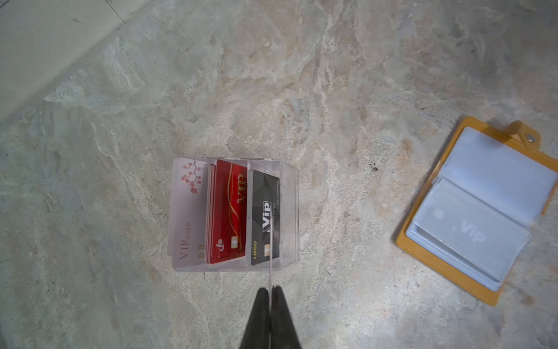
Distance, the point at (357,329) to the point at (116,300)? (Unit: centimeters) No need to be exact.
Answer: About 30 centimeters apart.
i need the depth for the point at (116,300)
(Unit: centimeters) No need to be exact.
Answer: The point at (116,300) sits about 25 centimeters away.
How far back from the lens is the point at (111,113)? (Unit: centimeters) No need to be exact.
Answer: The camera is 29 centimeters from the point at (111,113).
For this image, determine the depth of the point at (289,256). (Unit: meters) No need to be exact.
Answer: Its depth is about 0.22 meters.
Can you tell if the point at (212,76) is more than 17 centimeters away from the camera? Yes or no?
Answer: yes
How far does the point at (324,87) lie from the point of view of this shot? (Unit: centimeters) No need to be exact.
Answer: The point at (324,87) sits about 25 centimeters away.
